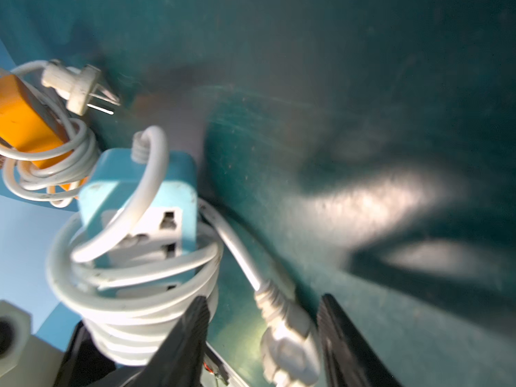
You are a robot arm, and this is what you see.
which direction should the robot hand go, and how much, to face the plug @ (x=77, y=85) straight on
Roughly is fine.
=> Left 12 cm / up 7 cm
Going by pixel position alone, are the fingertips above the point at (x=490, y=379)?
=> Yes
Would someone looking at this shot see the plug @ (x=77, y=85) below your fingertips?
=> No
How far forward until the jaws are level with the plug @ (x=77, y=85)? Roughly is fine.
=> 10 cm
